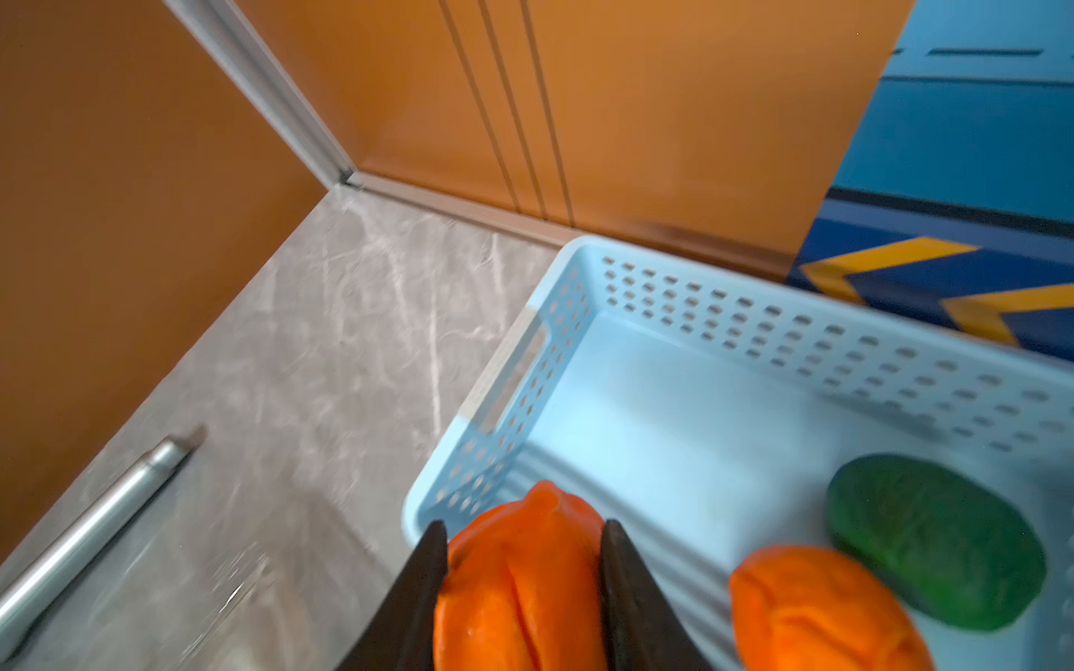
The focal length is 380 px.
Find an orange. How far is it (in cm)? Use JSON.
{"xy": [517, 587], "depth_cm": 7.8}
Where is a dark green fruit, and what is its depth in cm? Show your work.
Location: (936, 540)
Opposite edges: (901, 597), (968, 478)
Apparent size = √((968 - 901)² + (597 - 478)²) = 137 px
Real size ≈ 5.8 cm
Distance = focal length · real size / apparent size = 380 · 5.8 / 137 = 16.1 cm
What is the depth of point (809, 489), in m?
0.231
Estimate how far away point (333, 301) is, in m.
0.439
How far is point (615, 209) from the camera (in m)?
0.356
